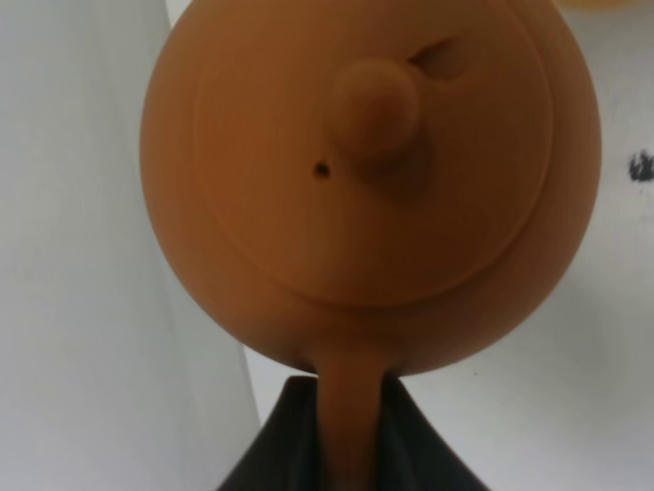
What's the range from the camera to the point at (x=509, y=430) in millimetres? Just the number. 234
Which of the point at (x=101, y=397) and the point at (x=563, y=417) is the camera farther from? point at (x=101, y=397)
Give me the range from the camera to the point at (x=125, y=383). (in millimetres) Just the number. 380
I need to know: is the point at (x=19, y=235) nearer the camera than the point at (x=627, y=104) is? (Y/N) N
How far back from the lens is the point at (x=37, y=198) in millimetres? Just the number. 338
